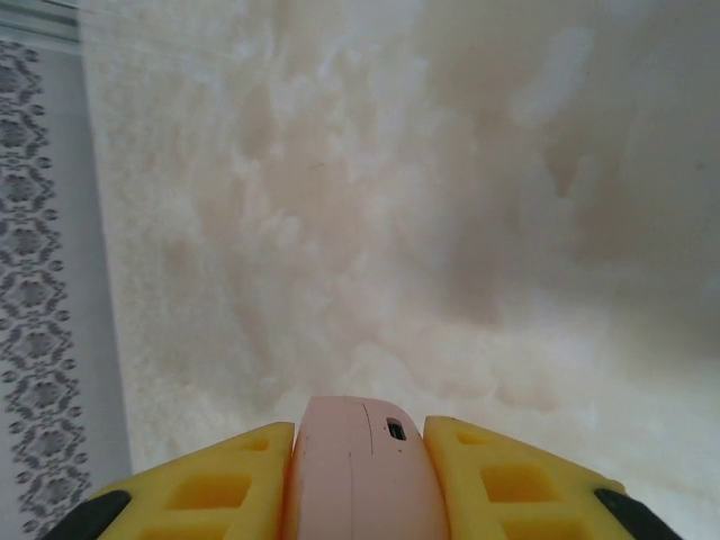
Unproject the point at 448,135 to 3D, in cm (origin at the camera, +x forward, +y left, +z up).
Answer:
(14.1, -2.8, 4.4)

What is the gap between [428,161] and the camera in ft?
0.484

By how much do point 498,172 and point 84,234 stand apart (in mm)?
558

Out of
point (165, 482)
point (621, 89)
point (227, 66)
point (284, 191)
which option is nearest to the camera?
point (165, 482)

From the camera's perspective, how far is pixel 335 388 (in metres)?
0.200

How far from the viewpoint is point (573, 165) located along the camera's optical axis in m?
0.113

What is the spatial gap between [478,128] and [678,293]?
0.069 metres

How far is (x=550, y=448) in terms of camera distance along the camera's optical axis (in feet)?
0.417

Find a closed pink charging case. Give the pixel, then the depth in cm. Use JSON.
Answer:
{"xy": [363, 468], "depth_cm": 7.4}

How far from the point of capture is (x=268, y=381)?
0.808ft

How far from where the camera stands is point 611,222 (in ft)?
0.355

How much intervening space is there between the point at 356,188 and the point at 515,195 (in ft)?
0.224

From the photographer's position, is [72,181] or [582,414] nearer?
[582,414]

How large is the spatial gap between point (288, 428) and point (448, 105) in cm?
10.8

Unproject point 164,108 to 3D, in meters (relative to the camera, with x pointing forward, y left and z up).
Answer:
(0.315, 0.140, 0.119)

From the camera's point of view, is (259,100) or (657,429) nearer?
(657,429)

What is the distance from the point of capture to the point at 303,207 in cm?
20.3

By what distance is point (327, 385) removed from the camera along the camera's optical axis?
204 millimetres
